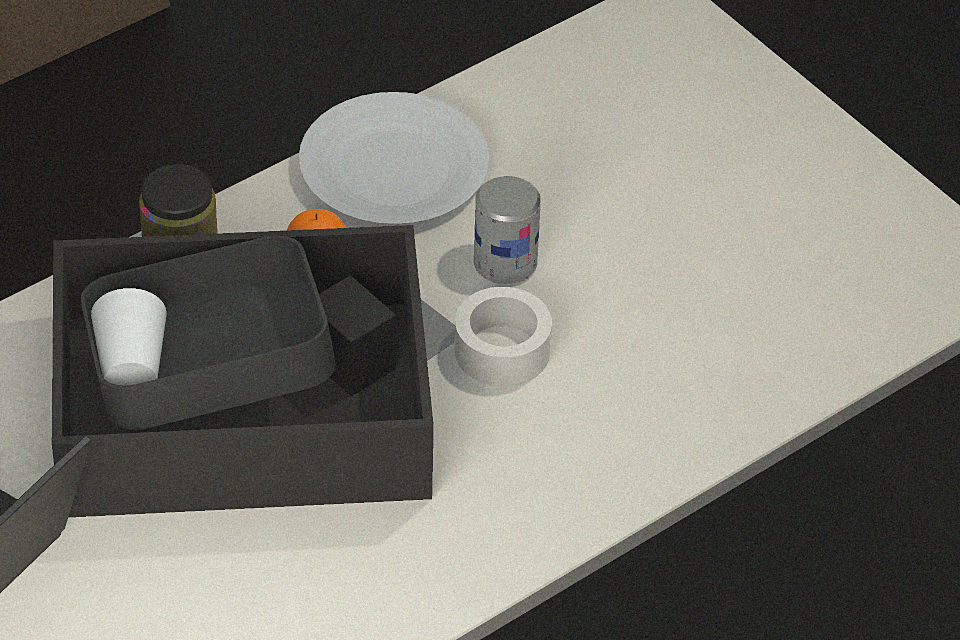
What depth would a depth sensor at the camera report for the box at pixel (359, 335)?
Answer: around 11.3 feet
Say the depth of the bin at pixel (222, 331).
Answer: around 11.3 feet
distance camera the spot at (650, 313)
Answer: around 11.8 feet
